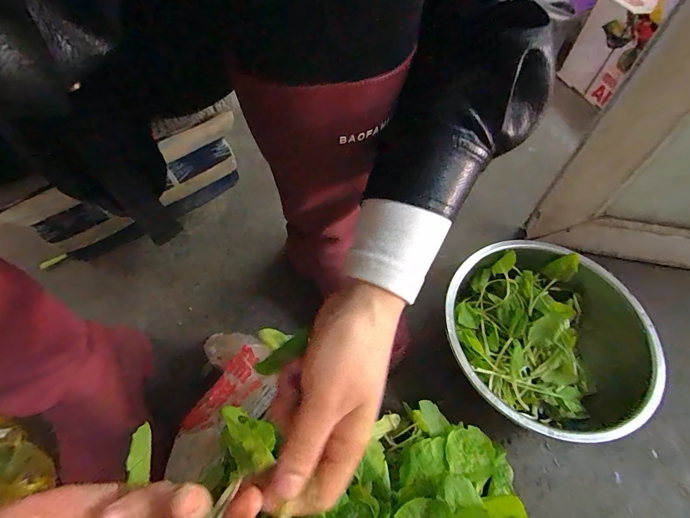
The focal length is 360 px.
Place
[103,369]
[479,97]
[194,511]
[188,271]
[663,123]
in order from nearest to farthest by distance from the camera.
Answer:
1. [194,511]
2. [479,97]
3. [103,369]
4. [663,123]
5. [188,271]

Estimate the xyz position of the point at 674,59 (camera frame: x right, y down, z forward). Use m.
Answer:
(0.356, -0.216, 0.389)

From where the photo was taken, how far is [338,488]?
21.6 cm

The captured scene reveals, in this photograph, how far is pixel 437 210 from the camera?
9.25 inches

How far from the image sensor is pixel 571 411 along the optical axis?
1.434ft

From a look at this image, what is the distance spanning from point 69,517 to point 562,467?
512mm

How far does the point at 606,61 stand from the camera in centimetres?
73.7

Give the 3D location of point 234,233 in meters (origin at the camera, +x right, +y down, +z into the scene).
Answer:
(-0.189, -0.043, 0.613)

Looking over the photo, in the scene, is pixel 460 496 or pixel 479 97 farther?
pixel 460 496

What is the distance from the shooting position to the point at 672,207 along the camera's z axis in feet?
1.762

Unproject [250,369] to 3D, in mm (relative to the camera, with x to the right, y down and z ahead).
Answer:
(-106, 124, 404)

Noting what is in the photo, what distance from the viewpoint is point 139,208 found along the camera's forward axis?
1.192 feet

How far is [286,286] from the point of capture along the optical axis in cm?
54.5

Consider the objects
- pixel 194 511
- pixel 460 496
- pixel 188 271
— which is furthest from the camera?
pixel 188 271

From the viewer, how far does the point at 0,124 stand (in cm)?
28.6

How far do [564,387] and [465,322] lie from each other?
0.451ft

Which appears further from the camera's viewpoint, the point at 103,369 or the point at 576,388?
the point at 576,388

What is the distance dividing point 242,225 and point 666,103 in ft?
1.959

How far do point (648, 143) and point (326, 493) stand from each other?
542 mm

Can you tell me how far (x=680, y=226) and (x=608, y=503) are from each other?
419 millimetres

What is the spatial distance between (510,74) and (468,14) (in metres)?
0.042

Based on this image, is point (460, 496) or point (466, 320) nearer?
point (460, 496)

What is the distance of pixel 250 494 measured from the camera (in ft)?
0.618
